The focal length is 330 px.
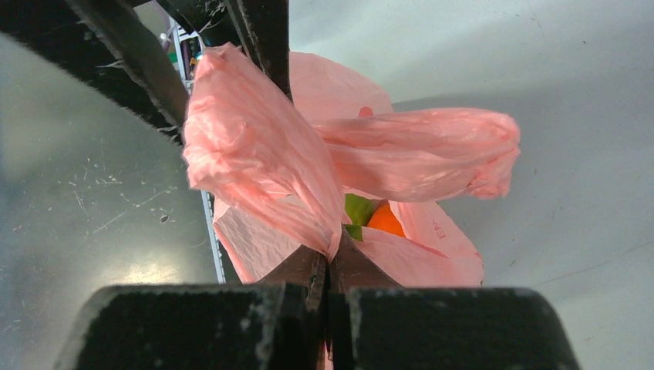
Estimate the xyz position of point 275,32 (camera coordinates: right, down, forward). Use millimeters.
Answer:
(-15, -44, 94)

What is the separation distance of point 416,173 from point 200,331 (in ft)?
0.248

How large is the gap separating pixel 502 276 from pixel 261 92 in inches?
15.05

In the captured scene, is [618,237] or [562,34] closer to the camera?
[618,237]

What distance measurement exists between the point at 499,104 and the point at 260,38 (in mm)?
386

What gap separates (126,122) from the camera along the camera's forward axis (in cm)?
47.1

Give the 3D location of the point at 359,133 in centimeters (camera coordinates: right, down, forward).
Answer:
(0.9, -1.6, 10.2)

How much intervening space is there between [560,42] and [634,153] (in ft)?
0.509

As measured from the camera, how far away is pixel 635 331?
347 millimetres

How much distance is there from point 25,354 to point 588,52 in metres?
0.822

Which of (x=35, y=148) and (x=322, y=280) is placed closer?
(x=322, y=280)

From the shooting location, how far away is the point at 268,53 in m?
0.098

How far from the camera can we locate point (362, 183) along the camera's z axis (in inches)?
4.10

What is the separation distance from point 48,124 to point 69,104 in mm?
44

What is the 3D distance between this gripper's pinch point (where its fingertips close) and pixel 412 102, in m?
0.314

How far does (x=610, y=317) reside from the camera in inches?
13.86

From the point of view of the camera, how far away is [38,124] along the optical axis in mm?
496

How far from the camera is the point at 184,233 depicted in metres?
0.434

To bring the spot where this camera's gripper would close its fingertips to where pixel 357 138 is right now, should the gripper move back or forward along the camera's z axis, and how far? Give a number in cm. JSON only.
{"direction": "back", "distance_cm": 4.7}

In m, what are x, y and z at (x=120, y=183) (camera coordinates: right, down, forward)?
(-0.291, -0.004, 0.458)

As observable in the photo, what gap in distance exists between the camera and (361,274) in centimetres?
8.4

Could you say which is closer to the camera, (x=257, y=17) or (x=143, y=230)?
(x=257, y=17)

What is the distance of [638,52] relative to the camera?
1.267 ft

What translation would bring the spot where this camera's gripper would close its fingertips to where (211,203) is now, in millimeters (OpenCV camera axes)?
(-153, 6, 281)

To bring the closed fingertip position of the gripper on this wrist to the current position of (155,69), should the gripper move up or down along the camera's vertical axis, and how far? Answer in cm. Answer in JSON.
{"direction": "up", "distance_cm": 5.3}

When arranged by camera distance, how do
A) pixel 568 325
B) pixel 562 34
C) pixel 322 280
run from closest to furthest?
1. pixel 322 280
2. pixel 568 325
3. pixel 562 34

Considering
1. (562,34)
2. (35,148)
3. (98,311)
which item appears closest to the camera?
(98,311)
